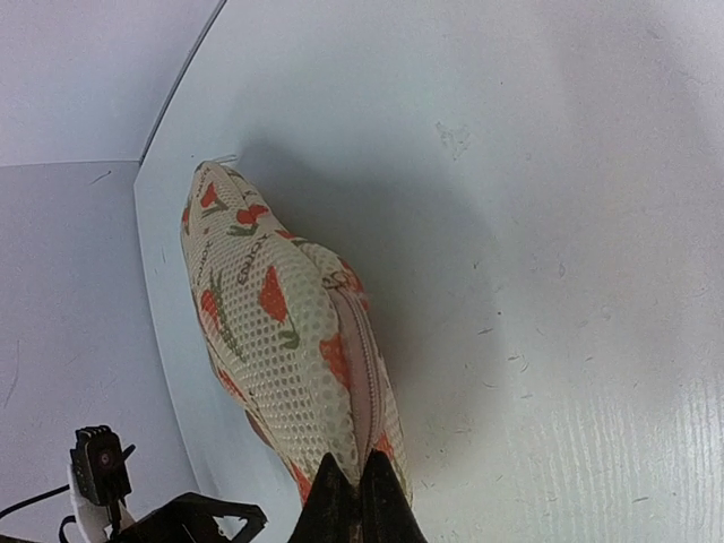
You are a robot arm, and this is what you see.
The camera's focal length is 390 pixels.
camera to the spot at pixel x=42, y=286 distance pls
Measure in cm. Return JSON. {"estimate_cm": 51.1}
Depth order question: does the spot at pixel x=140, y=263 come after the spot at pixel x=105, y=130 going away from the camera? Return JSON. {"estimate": true}
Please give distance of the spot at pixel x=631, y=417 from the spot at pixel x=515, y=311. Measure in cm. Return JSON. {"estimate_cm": 6.7}
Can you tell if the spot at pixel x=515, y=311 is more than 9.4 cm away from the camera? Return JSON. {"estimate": true}
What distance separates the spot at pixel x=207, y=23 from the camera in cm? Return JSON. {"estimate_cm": 39.2}
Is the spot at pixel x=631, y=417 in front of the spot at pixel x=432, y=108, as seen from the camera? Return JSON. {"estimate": true}
